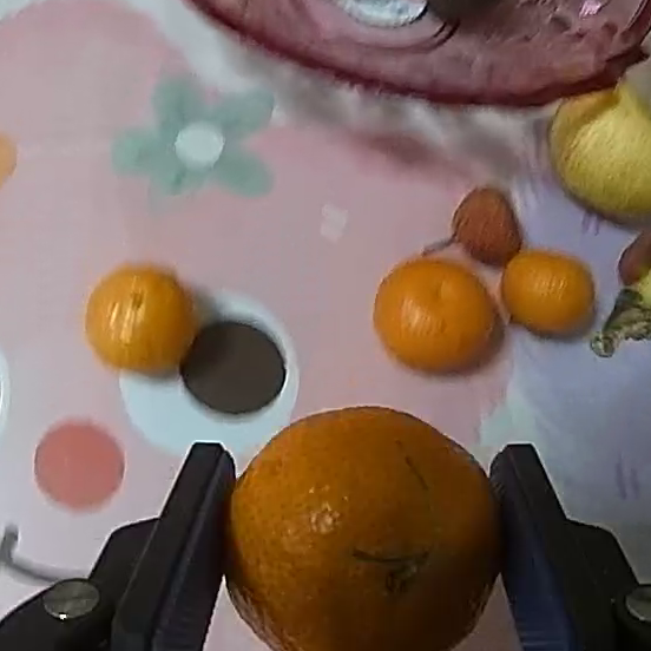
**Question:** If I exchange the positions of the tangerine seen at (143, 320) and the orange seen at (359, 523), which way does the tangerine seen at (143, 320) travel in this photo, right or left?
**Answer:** Right

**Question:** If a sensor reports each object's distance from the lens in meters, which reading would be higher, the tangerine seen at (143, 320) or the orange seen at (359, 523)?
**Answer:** The tangerine

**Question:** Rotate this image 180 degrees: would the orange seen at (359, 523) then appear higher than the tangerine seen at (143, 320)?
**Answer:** Yes

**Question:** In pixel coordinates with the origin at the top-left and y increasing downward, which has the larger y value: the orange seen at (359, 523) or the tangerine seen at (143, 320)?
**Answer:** The orange

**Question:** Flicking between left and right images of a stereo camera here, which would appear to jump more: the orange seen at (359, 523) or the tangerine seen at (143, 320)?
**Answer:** The orange

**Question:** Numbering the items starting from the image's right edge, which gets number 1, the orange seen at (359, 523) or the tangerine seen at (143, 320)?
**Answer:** The orange

